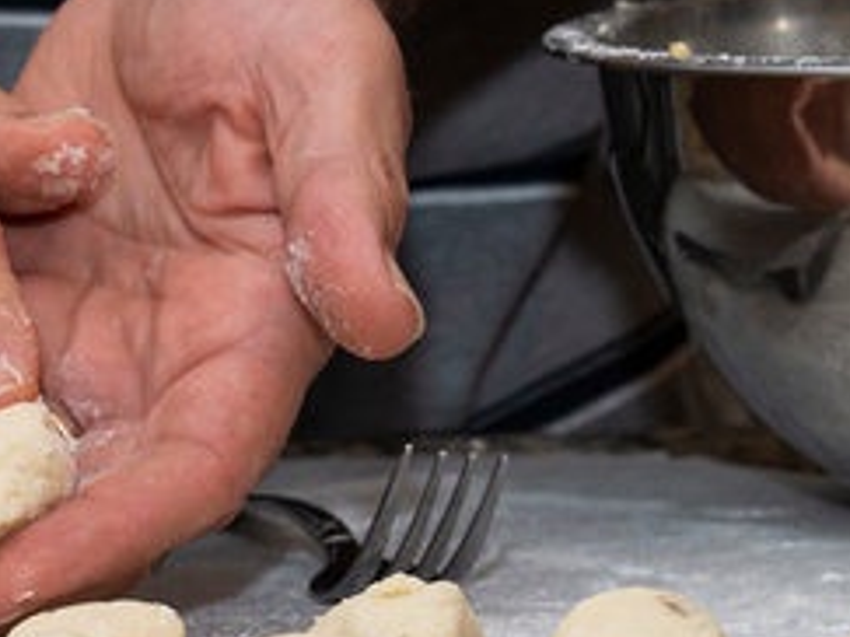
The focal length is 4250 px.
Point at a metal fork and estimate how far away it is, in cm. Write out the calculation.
Location: (418, 540)
Edges: (250, 512), (498, 491)
Size in the image = sqrt((498 - 250)^2 + (512 - 491)^2) = 249 px
Physical size: about 5.4 cm
Depth = focal length * physical size / size in the image = 4250 * 5.4 / 249 = 92.2 cm
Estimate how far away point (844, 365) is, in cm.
90.0
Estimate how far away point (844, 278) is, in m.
0.889
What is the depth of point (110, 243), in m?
0.956
